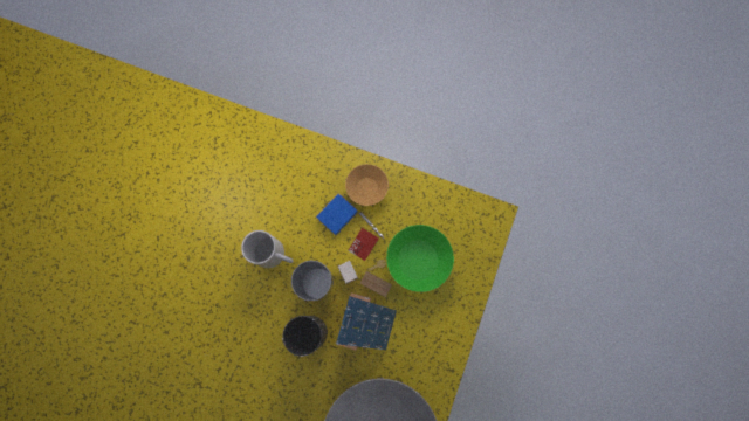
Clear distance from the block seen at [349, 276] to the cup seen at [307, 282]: 2.2 cm
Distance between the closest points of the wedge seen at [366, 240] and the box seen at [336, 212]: 3.5 cm
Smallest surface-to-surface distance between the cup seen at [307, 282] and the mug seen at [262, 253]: 3.0 cm
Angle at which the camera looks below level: 78°
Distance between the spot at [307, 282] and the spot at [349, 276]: 10.8 cm
